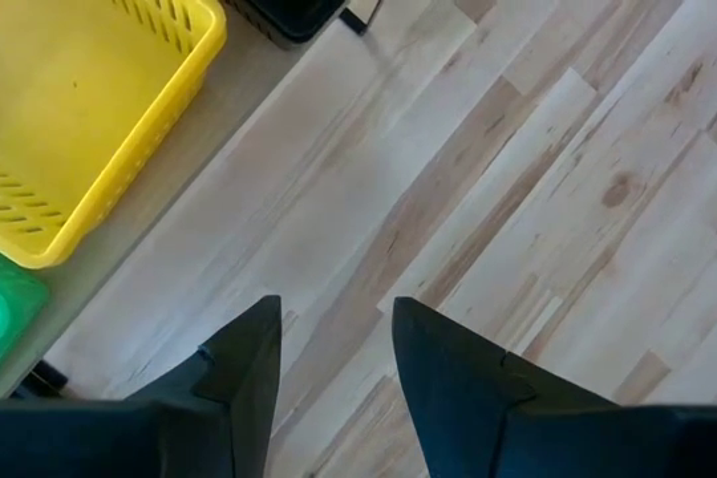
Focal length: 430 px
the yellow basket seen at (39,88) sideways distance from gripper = 143 mm left.
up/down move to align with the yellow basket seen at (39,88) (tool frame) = 55 mm up.
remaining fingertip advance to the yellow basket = 127 mm.
